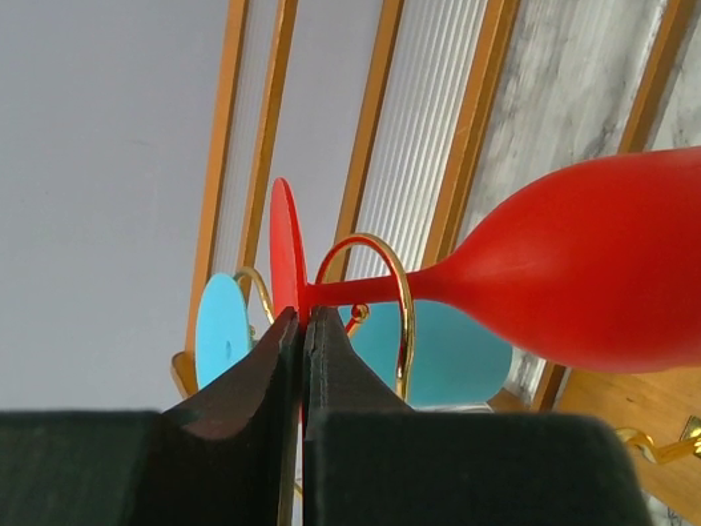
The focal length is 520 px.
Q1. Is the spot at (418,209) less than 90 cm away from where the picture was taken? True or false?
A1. true

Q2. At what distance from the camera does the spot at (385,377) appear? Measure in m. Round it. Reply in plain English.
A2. The spot at (385,377) is at a depth of 0.28 m.

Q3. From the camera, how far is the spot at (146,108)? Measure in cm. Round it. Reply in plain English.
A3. The spot at (146,108) appears at a camera distance of 51 cm.

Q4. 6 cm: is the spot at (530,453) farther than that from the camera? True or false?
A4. false

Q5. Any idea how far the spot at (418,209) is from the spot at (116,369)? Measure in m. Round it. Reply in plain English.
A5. A string stretched from the spot at (418,209) to the spot at (116,369) would measure 0.41 m.

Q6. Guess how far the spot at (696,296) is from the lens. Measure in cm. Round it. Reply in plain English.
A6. The spot at (696,296) sits 16 cm from the camera.

